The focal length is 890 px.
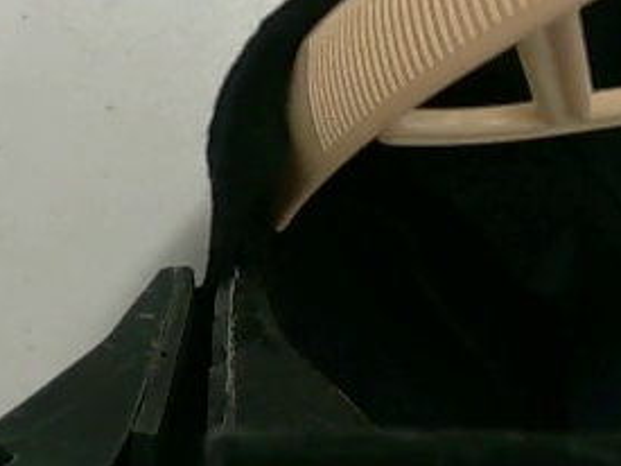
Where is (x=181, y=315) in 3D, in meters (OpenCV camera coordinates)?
(-0.017, 0.011, 0.117)

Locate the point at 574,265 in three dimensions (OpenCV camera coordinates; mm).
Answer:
(85, 10, 295)

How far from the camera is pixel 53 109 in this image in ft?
1.055

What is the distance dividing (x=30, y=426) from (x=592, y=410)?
0.862 feet

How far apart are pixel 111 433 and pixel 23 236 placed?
261 mm

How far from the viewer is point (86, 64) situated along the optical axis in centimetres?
32.1

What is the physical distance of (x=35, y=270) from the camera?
325 mm

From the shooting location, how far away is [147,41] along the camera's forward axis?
12.63 inches

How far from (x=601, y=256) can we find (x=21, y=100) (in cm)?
21.2

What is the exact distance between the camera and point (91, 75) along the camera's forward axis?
1.053 ft

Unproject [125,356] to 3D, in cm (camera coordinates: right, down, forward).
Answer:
(-2.2, 1.4, 10.2)

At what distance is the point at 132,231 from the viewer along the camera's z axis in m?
0.325

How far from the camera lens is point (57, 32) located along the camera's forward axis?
0.320 m

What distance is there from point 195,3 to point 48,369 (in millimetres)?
147

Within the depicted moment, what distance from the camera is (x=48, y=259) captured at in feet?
1.067

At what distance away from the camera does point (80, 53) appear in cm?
32.0
